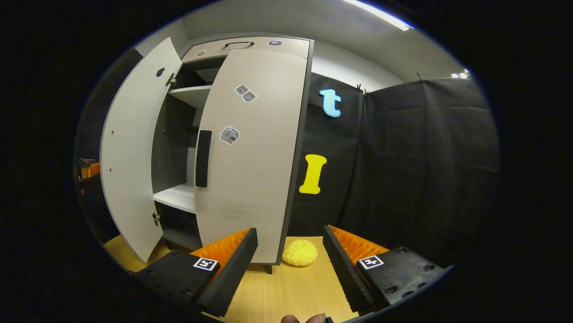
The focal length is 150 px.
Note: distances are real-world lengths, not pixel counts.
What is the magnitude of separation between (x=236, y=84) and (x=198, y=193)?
0.32 m

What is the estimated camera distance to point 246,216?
335 millimetres

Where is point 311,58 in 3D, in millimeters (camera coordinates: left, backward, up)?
(-80, -344, 397)

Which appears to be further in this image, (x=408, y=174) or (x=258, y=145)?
(x=408, y=174)

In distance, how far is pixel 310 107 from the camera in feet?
3.14

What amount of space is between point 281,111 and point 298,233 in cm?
104.9

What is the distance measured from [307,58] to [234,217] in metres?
0.57

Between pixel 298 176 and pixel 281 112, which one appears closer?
pixel 281 112

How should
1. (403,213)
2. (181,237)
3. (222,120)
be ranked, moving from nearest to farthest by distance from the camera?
(222,120) < (181,237) < (403,213)

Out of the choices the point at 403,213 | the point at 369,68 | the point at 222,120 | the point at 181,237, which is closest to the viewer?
the point at 222,120

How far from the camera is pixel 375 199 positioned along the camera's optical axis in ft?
2.77

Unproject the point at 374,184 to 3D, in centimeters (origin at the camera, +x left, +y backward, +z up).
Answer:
(-62.6, -88.0, -15.7)

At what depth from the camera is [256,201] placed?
0.34 meters

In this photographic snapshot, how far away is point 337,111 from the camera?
3.282 feet

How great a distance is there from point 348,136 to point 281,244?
3.344ft

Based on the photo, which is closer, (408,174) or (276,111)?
(276,111)

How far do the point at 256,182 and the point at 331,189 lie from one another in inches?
33.60

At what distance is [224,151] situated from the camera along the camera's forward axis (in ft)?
1.00

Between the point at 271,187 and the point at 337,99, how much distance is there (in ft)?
3.39

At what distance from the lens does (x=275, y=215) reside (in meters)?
0.35

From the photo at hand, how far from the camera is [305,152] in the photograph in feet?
3.20

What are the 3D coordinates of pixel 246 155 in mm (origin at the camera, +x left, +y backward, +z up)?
(93, -320, 25)

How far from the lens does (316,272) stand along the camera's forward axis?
463 mm
